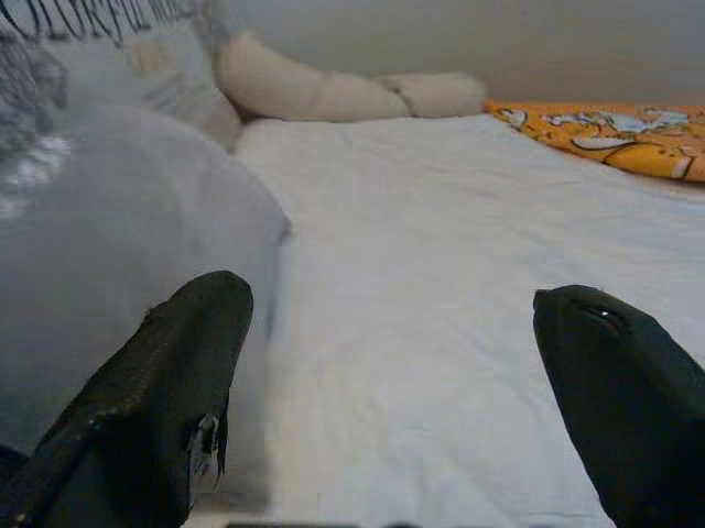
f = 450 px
Q1. Check whether pixel (29, 325) lies at a greater depth than the grey cushion at (111, 241). (yes/no)
A1. no

Q2. how far away is pixel (183, 464) from the camera in this shot
A2. 6.9 cm

Q3. i need the depth for pixel (20, 435)
A3. 23.4 cm

